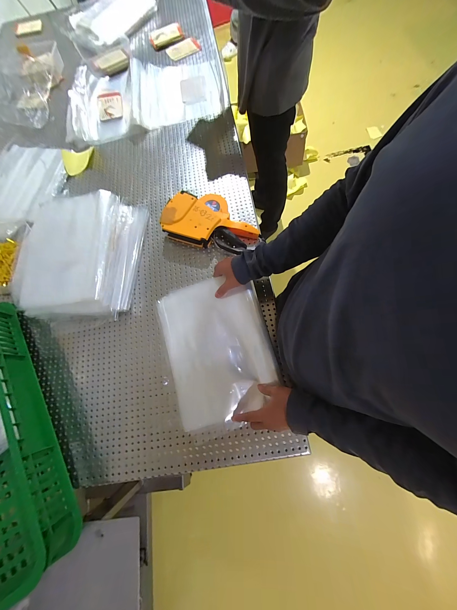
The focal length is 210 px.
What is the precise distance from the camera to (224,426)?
46.2cm

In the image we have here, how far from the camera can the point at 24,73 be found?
799 millimetres

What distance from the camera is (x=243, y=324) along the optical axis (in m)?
0.523

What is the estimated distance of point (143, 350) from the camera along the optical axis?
0.534 metres

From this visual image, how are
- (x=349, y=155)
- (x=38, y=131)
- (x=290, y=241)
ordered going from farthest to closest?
(x=349, y=155)
(x=38, y=131)
(x=290, y=241)

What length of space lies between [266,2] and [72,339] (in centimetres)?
97.5

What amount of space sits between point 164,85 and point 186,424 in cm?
120.8

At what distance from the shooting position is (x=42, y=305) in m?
0.497

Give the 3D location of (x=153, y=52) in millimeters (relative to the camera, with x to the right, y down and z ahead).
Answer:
(-280, -942, 803)

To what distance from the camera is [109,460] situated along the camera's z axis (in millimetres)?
465

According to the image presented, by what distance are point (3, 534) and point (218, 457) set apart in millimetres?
452

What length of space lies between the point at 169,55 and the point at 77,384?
1222 millimetres

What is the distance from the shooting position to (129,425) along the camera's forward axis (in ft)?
1.592

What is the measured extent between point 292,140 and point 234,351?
1.621 meters

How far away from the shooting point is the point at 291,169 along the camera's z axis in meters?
1.581

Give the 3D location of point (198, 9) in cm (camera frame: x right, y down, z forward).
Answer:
(-12.0, -119.5, 87.0)

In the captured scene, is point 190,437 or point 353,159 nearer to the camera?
point 190,437

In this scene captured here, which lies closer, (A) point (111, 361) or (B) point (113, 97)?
(A) point (111, 361)

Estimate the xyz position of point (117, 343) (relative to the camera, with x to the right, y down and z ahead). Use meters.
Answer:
(-0.282, 0.097, 0.545)

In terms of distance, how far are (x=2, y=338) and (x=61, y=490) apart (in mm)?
366

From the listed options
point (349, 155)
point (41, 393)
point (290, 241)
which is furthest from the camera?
point (349, 155)

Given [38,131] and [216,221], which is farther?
[38,131]

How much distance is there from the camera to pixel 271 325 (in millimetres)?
520
